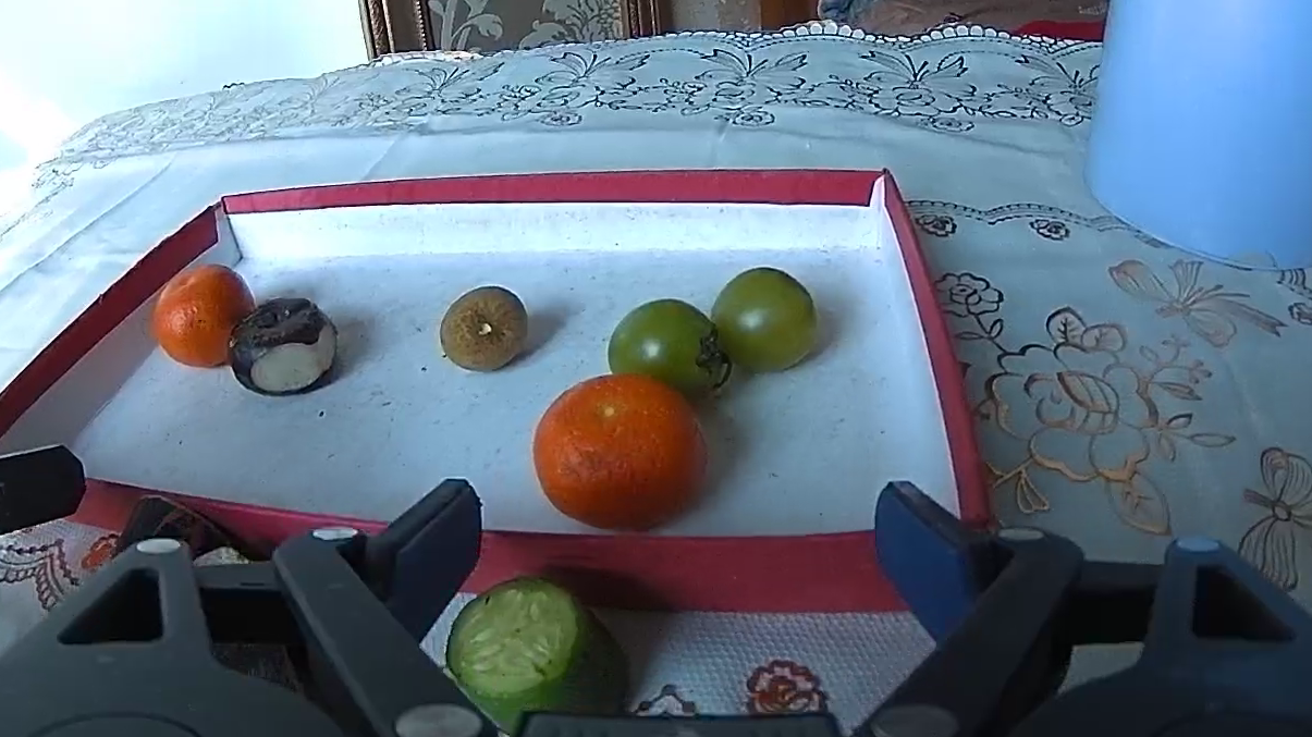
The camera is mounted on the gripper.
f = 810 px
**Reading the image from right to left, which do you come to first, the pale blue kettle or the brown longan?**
the pale blue kettle

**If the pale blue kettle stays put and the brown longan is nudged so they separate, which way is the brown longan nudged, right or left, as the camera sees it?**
left

